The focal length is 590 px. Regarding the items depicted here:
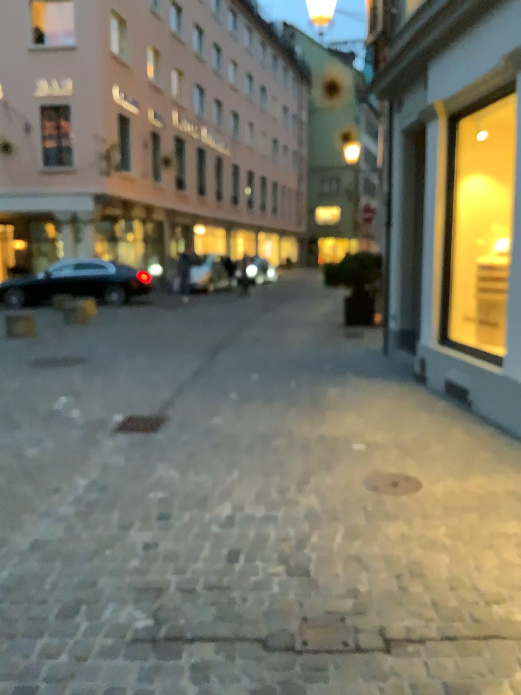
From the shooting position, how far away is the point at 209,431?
460 cm

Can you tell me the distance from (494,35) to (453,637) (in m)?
4.30

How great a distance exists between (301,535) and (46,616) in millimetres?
1165

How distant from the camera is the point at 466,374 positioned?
4.98m

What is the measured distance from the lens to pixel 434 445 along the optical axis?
409 centimetres

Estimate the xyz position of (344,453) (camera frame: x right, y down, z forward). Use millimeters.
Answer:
(575, 766, 3977)

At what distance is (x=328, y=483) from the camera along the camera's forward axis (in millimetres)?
3443

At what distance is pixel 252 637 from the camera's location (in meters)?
2.05

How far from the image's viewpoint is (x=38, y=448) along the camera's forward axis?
421 cm

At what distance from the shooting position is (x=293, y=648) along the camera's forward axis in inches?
78.2

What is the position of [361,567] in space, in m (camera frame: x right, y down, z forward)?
(0.43, 0.96, 2.49)

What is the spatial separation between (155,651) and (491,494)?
2047mm

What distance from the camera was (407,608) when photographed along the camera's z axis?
2.19 m

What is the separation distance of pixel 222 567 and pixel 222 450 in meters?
1.62

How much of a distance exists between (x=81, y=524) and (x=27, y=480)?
0.79m

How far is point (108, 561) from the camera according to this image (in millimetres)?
2607

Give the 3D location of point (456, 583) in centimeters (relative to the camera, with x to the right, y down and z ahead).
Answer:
(78, 97, 234)

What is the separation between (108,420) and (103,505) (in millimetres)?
1740
